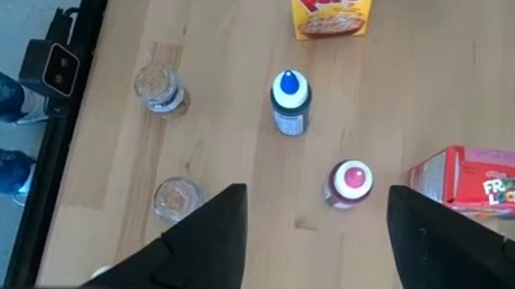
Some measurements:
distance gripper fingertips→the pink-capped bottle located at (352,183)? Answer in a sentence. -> The separation between the fingertips and the pink-capped bottle located at (352,183) measures 20.2 centimeters.
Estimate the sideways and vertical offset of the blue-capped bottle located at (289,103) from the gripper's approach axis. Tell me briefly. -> You'd move 0.5 centimeters left and 3.9 centimeters down.
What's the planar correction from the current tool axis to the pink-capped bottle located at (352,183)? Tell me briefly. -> Move 4.0 centimeters right and 8.7 centimeters down.
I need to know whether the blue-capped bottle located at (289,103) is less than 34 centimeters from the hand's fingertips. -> Yes
